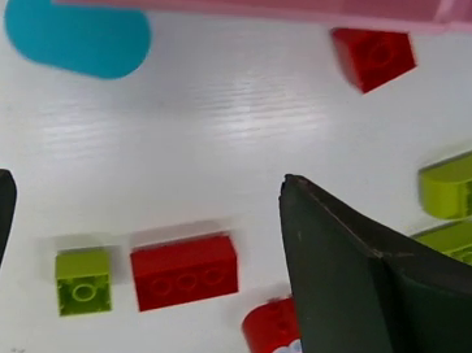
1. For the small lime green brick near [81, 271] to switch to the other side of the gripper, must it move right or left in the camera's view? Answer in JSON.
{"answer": "right"}
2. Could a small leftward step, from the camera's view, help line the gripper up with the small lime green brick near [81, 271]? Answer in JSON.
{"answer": "yes"}
